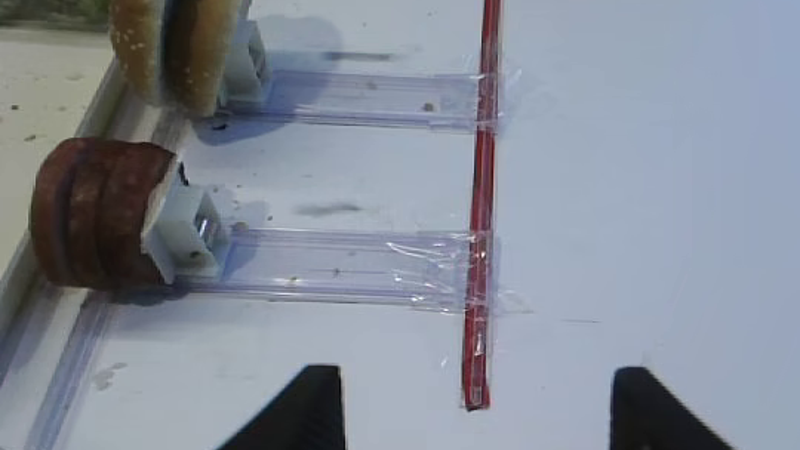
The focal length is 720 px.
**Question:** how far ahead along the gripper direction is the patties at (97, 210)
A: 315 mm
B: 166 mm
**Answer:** B

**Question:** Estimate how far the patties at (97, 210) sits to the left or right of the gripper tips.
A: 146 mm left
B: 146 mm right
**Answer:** A

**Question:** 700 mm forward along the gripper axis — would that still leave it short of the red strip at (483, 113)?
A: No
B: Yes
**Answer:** A

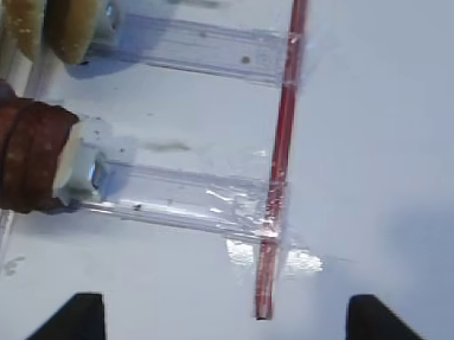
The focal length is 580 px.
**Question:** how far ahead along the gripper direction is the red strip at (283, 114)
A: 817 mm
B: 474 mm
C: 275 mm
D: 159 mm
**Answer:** C

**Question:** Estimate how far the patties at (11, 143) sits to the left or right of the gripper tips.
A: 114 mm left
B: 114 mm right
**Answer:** A

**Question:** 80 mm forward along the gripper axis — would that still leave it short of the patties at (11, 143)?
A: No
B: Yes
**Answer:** B

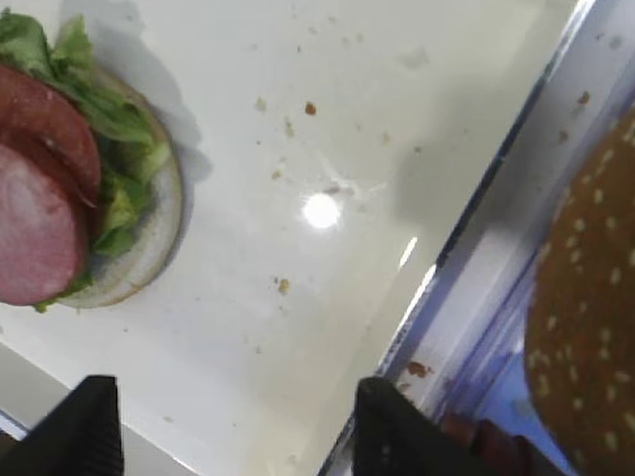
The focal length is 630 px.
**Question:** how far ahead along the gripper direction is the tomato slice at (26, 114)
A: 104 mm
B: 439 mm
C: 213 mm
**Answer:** A

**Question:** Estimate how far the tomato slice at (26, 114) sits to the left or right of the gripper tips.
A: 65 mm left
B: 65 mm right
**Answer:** A

